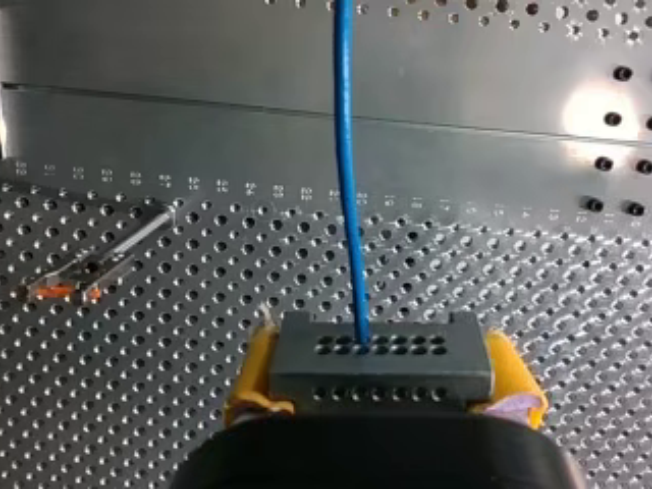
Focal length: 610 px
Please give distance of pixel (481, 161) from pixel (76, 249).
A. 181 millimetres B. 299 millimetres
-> B
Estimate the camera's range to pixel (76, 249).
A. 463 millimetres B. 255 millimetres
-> A
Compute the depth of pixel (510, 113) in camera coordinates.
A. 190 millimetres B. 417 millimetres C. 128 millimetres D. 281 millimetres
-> B
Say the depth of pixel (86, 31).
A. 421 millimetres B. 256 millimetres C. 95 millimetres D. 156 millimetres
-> A
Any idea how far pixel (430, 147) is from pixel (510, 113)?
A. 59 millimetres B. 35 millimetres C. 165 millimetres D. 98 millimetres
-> A
